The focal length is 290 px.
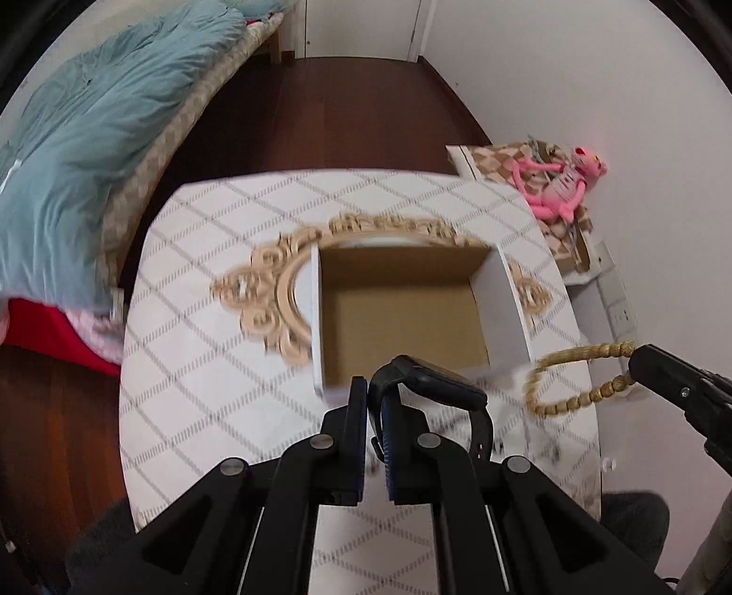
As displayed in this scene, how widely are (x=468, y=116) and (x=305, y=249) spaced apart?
1.433 m

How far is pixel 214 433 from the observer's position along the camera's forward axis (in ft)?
0.740

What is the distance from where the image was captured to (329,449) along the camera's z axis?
75 millimetres

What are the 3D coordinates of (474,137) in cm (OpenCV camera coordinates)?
(54.1, -81.4, 122.9)

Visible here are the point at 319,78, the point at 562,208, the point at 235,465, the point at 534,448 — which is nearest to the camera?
the point at 235,465

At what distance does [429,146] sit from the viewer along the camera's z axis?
116.1 cm

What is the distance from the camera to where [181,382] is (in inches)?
9.49

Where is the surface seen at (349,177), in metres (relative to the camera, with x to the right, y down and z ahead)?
(-0.023, -0.166, 0.379)

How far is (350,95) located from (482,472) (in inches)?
67.59

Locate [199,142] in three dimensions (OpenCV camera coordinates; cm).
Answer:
(-78.0, -73.1, 105.3)

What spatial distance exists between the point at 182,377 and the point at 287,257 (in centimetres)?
17.3

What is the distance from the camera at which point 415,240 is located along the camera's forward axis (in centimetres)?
34.2

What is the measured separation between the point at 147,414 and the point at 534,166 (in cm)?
103.0

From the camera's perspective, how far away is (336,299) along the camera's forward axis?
295mm

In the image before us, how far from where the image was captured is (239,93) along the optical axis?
1287mm

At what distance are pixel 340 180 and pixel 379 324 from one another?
21.2cm

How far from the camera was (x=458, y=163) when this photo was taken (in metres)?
0.781

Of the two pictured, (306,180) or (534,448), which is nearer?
(534,448)

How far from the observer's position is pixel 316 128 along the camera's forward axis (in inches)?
44.93

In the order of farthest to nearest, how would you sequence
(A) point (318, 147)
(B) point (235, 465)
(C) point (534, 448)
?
1. (A) point (318, 147)
2. (C) point (534, 448)
3. (B) point (235, 465)

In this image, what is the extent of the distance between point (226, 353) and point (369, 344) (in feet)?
0.472

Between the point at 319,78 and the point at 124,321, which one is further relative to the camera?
the point at 319,78

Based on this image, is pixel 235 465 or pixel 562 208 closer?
pixel 235 465
